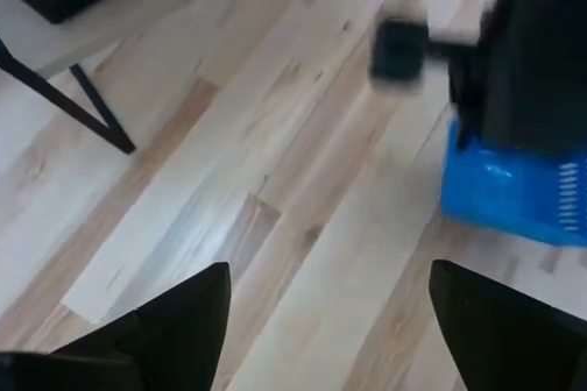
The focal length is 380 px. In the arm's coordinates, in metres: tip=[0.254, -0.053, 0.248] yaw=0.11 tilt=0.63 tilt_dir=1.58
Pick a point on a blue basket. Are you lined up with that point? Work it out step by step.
Blue basket: at (554, 203)
Going straight down, the gripper lands at: (286, 308)
Offset right in the image: about 0.284 m
Offset up in the image: about 0.109 m
Image right, in the arm's axes = (cos(yaw), sin(yaw)) = (cos(0.11), sin(0.11)) = (0.994, 0.110)
Image up, in the arm's axes = (-sin(yaw), cos(yaw)) = (-0.110, 0.994)
Move = offset right * image right + offset up * image up = 0.284 * (0.994, 0.110) + 0.109 * (-0.110, 0.994) = (0.270, 0.140) m
Goal = tip + move = (0.254, -0.053) + (0.270, 0.140) = (0.524, 0.087) m
Length of the move = sqrt(0.270^2 + 0.140^2) = 0.304 m
Lined up (within 0.02 m)? 0.304 >= 0.02, so no
